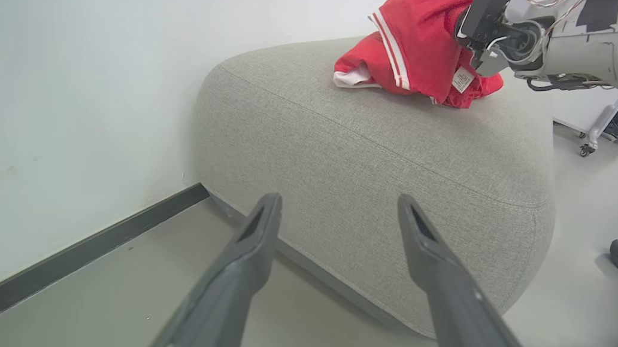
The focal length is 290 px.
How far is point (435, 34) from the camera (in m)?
0.34
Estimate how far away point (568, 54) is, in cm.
28.4
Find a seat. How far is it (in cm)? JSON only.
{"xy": [370, 143], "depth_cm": 35.5}
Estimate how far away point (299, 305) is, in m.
0.51
